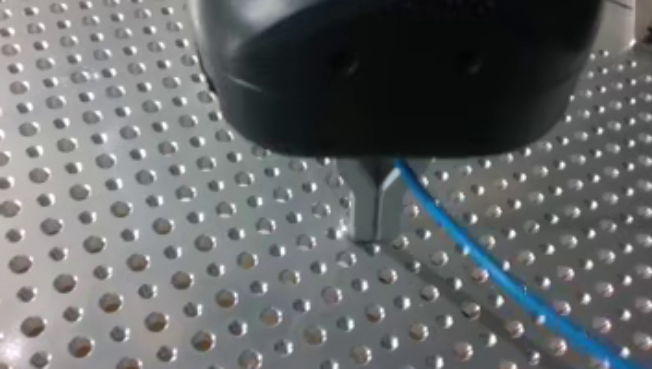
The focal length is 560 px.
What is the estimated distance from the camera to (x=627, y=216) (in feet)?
0.979

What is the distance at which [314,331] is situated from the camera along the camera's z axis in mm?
232

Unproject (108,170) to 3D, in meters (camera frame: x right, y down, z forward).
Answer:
(-0.100, -0.006, 0.260)

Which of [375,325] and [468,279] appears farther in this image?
[468,279]

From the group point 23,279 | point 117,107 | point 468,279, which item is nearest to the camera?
point 23,279

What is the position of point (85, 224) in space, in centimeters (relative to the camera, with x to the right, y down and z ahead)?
(-10.5, 1.7, 24.6)

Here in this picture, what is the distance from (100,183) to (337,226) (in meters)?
0.109

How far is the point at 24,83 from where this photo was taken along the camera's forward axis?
283 mm

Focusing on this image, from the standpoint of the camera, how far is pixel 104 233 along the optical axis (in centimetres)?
24.2

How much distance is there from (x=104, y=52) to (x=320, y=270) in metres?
0.168

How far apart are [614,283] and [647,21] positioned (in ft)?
0.777

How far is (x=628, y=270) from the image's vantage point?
0.277 meters

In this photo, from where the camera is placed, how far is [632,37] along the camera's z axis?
39.6 centimetres

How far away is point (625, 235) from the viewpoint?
0.290m

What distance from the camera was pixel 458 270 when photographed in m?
0.260

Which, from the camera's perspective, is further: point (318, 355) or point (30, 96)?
point (30, 96)

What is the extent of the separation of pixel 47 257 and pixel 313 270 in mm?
111
